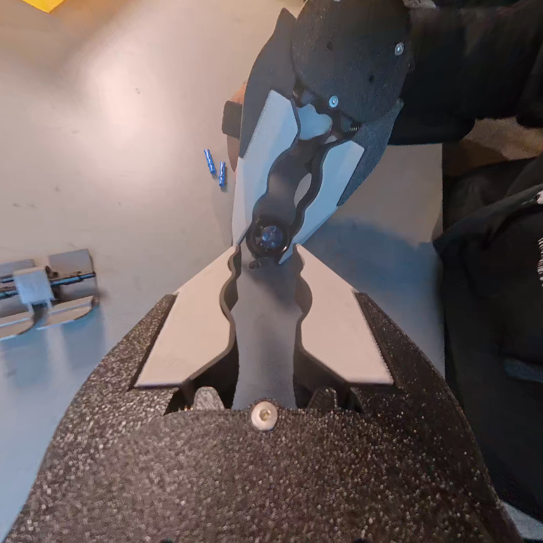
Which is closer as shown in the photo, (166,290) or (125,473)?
(125,473)

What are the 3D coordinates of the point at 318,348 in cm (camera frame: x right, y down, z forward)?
(1.5, 2.5, 7.2)

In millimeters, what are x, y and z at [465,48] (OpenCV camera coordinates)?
(180, -207, 212)

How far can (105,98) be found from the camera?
0.200 meters

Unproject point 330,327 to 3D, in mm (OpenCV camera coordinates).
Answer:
(21, 20, 80)

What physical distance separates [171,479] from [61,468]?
0.082ft

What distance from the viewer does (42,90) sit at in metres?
0.190

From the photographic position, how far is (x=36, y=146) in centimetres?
17.7

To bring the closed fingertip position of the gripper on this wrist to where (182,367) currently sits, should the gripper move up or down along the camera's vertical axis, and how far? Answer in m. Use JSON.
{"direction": "down", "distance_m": 0.042}

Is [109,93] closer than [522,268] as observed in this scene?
No

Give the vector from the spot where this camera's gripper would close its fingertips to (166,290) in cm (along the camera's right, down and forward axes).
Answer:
(-7.9, 2.9, 1.9)

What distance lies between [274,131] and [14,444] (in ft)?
0.782

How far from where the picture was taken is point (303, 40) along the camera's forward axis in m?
0.120

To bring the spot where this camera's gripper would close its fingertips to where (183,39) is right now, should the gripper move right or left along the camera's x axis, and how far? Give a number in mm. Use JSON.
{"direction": "left", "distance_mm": 91}

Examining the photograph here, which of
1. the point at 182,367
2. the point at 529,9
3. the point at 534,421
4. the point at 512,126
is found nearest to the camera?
the point at 182,367

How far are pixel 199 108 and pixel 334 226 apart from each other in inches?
6.81

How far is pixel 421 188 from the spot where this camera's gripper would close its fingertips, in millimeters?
215

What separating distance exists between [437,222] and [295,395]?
234 mm

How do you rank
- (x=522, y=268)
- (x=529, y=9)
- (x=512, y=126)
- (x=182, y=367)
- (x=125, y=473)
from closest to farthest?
1. (x=125, y=473)
2. (x=182, y=367)
3. (x=522, y=268)
4. (x=529, y=9)
5. (x=512, y=126)

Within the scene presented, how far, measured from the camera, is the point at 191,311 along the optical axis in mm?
86

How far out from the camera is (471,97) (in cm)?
24.7

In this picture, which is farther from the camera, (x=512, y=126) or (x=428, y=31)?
(x=512, y=126)

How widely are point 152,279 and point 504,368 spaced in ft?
0.858

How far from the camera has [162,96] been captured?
21.4 centimetres

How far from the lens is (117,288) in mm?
164

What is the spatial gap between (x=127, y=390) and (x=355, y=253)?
20.3 centimetres

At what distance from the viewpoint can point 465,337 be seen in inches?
7.58
